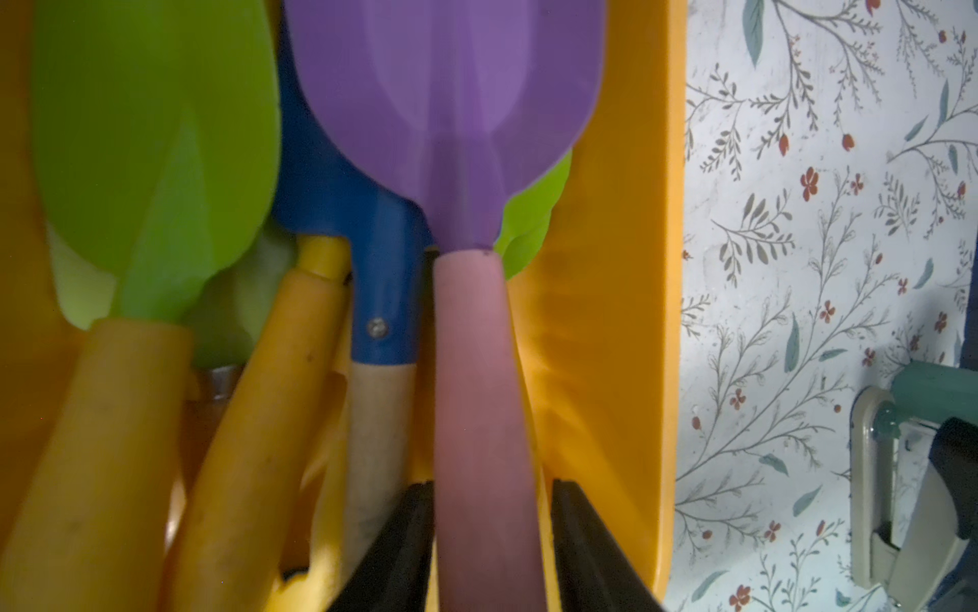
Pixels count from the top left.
Question: Tell me whether the jaws would still fall short of the shovel at (x=449, y=105) once pushed 80 mm along their axis. Format: JSON
Answer: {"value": false}

Question: how far is the storage box at (x=625, y=317) in front of gripper along the direction its pointing
Give it in mm. Format: JSON
Answer: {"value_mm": 26}

Question: In the image, to point at the shovel at (x=449, y=105), up or down for the end effector? Format: JSON
Answer: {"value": "up"}

Question: Is the storage box at (x=625, y=317) higher or lower than the gripper's aim point in the wrist camera, and by what distance, in mm? Format: JSON Positive means up.
Answer: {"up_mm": 39}

